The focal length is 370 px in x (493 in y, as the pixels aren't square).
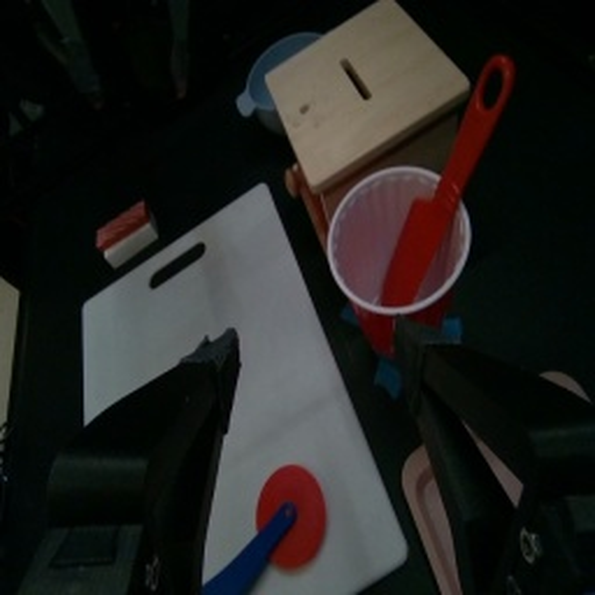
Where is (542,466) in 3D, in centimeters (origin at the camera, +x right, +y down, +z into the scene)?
(4.7, 2.5, 7.1)

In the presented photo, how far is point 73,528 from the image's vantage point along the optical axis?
6.9 cm

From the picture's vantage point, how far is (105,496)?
0.069 meters

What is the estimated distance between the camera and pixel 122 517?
0.228 feet

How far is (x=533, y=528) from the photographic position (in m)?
0.073

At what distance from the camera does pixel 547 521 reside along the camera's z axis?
69 millimetres

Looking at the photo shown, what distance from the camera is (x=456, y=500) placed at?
10.4 cm

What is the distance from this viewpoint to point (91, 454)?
0.072 m

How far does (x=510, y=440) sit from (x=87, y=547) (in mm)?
87

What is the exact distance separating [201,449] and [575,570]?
9.4 centimetres

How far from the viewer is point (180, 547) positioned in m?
0.099

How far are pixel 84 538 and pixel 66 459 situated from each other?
1.2cm

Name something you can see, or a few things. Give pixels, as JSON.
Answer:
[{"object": "red utensil", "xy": [468, 149]}, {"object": "wooden box", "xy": [359, 96]}, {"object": "smaller round red blob", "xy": [310, 521]}]

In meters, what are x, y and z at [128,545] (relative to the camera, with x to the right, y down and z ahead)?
(-0.032, 0.035, 0.068)

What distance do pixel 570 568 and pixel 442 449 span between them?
0.162 ft
